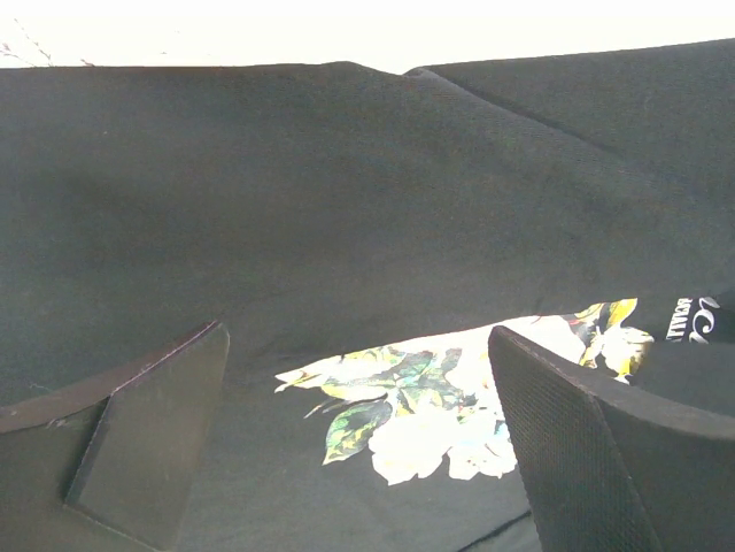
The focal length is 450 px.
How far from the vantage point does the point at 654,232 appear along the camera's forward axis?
8.94 inches

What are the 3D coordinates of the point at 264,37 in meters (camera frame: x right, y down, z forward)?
(-0.034, -0.088, 0.162)

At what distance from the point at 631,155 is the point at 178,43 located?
19.9 cm

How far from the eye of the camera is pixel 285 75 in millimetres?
168

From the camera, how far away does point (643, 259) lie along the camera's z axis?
233 mm

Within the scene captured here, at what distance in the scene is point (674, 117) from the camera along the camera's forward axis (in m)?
0.204

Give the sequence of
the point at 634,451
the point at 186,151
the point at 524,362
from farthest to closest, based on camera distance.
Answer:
the point at 186,151
the point at 524,362
the point at 634,451

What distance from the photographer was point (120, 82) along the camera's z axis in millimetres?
159

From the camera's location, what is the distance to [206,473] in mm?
236

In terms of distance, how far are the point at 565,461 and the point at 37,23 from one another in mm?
203

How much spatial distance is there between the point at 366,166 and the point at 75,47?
0.111 metres

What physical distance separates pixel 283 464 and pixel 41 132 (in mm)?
188

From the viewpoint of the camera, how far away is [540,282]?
0.226 m

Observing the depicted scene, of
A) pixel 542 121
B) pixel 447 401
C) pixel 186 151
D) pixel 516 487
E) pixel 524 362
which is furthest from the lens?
pixel 516 487

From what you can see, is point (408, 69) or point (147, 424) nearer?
point (147, 424)

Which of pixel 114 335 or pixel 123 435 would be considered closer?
pixel 123 435

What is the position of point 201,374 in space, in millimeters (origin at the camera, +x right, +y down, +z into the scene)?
(-43, 26, 123)

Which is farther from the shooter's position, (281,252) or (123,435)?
(281,252)

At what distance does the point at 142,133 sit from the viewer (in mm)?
167

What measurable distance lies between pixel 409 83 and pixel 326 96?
0.033m

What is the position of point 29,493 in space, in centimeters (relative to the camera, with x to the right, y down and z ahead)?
(-4.7, 3.0, 6.3)

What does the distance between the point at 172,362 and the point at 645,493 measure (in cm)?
9.7

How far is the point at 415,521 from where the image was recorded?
282 millimetres
